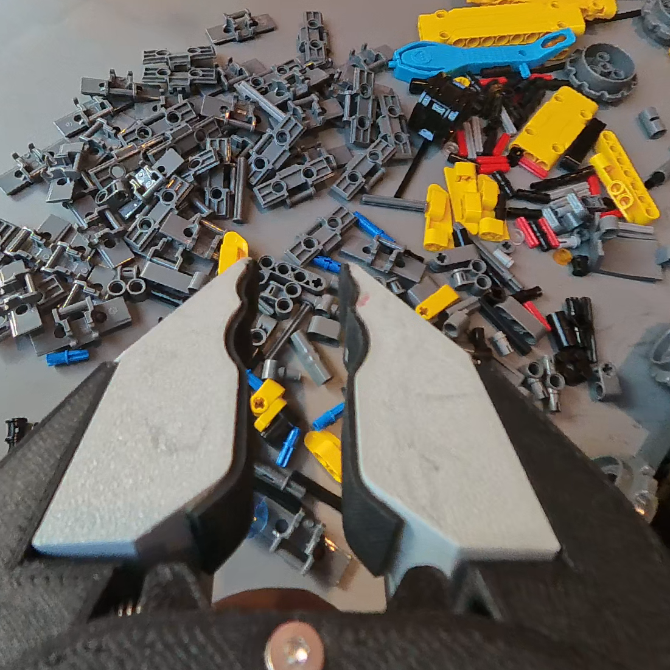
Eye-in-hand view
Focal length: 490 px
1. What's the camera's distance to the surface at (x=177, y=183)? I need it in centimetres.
Around 21.2 centimetres.
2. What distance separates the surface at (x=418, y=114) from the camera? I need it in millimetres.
239 millimetres, roughly.
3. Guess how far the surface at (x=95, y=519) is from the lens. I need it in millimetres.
It's about 66 millimetres away.
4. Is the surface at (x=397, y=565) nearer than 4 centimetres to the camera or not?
nope
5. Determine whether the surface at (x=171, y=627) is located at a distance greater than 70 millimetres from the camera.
nope
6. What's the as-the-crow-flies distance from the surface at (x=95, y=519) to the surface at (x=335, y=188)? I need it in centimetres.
Roughly 19.4 centimetres.
